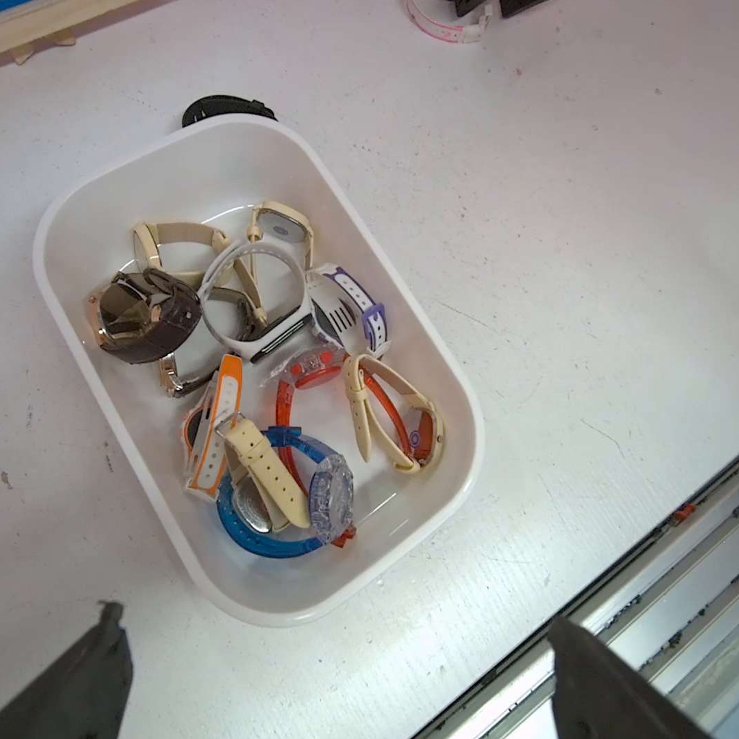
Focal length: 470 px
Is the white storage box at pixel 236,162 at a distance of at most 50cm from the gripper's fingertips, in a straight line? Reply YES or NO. YES.
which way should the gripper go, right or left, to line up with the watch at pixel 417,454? Right.
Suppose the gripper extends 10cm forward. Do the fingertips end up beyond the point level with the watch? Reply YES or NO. NO.
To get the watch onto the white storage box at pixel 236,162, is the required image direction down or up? Up.
